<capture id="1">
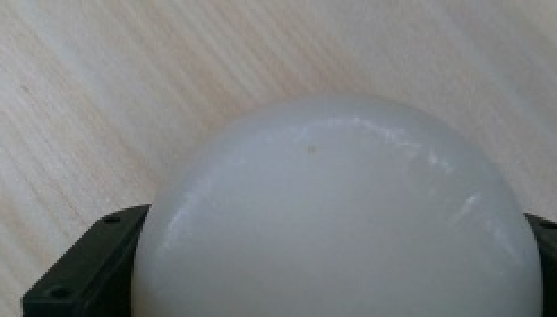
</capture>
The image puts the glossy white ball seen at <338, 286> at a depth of 2.8 inches.
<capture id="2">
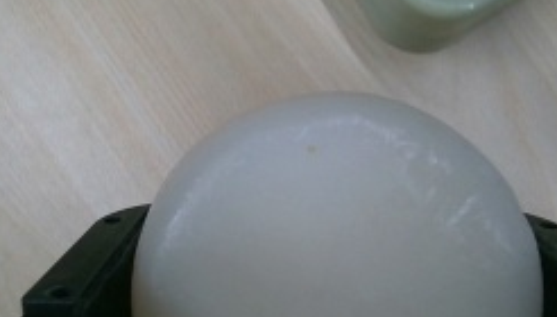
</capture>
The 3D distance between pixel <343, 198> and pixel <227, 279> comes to 0.8 inches.
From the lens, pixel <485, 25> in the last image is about 6.9 inches away.
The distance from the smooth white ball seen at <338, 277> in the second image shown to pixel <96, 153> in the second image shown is 5.1 inches.
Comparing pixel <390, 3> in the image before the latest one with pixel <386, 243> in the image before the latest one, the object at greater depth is pixel <390, 3> in the image before the latest one.
